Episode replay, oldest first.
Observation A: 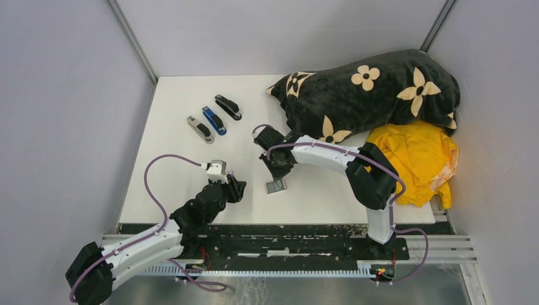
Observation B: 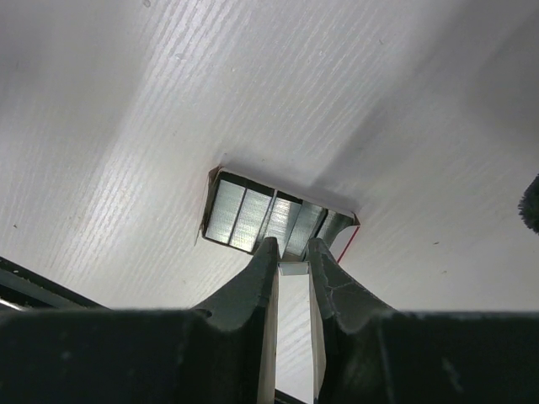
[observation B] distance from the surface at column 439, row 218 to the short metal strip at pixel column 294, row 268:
3.0 inches
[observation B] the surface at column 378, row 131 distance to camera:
5.9 inches
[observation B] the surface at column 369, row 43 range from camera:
5.2 inches
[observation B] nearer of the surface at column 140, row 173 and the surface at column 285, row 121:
the surface at column 285, row 121
